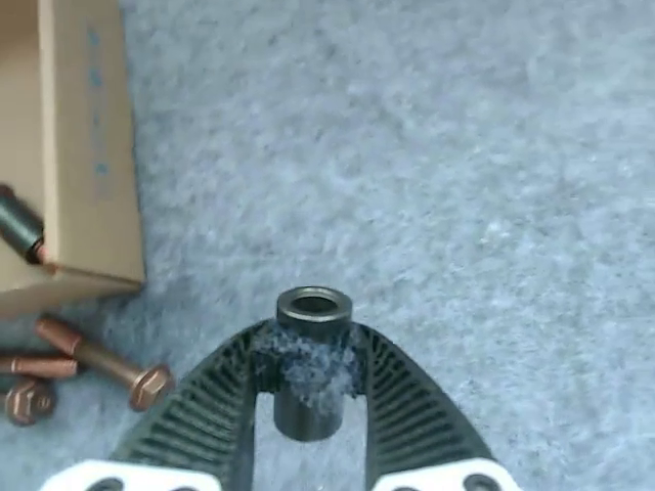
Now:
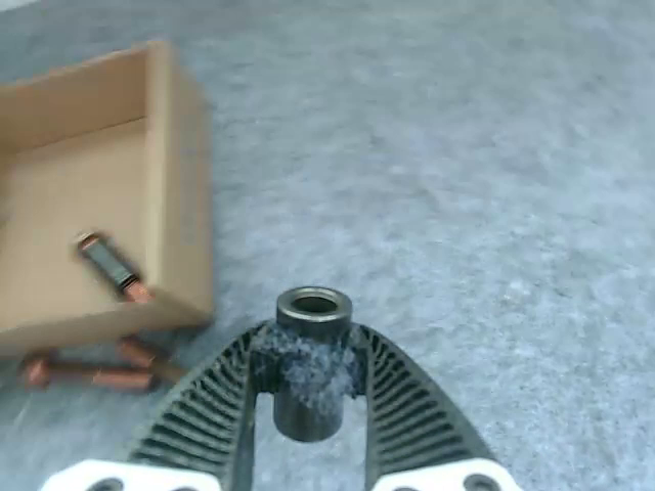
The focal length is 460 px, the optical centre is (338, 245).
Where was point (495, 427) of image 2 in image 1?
[469, 386]
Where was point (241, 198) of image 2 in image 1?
[170, 131]
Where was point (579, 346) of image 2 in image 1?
[563, 292]
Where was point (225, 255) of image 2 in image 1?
[155, 203]
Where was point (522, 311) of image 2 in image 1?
[500, 255]
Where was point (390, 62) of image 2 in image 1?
out of view
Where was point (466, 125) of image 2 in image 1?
[437, 27]
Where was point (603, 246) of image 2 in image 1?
[595, 174]
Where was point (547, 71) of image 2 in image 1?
out of view
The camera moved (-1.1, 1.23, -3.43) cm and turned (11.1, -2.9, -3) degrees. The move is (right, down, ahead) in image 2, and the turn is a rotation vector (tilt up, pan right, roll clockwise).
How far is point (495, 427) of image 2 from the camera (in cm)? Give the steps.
Same point in image 1: (469, 386)
Lens distortion: small
Corrected for the turn = (469, 386) rotated by (-11.1, 2.9, 3) degrees = (496, 503)
Shift in y = 503 - 427 = 76 px
Pixels from centre = 503 - 245 = 258 px
Depth = (focal length * move down - pixels from centre * move ahead) / shift = (460 * 1.23 - 258 * (-3.43)) / 76 = (565.8 - (-884.94)) / 76 = 1450.74 / 76 = 19.1 cm
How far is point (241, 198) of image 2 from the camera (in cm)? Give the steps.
Same point in image 1: (170, 131)
Lens distortion: small
Corrected for the turn = (170, 131) rotated by (-11.1, 2.9, 3) degrees = (204, 216)
Shift in x = 204 - 241 = -37 px
Pixels from centre = 204 - 338 = -134 px
Depth = (focal length * move right - pixels from centre * move ahead) / shift = (460 * (-1.1) - (-134) * (-3.43)) / (-37) = (-506 - 459.62) / (-37) = -965.62 / (-37) = 26.1 cm
